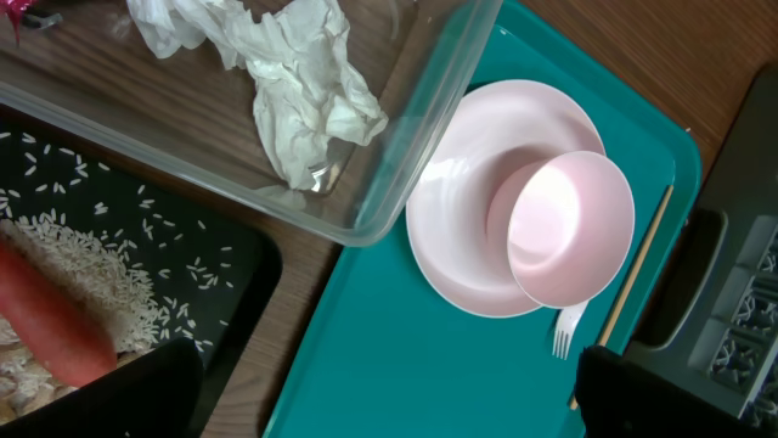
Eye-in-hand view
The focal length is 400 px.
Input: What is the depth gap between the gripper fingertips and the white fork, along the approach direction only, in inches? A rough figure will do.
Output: about 8 in
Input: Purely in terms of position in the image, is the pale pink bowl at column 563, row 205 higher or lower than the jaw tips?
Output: higher
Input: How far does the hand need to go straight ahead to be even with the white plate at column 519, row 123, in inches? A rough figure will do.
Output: about 10 in
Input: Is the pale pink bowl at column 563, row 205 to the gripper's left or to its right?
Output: right
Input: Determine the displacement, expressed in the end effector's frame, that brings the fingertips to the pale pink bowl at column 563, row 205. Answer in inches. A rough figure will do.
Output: right: 6 in, then down: 3 in, then forward: 10 in
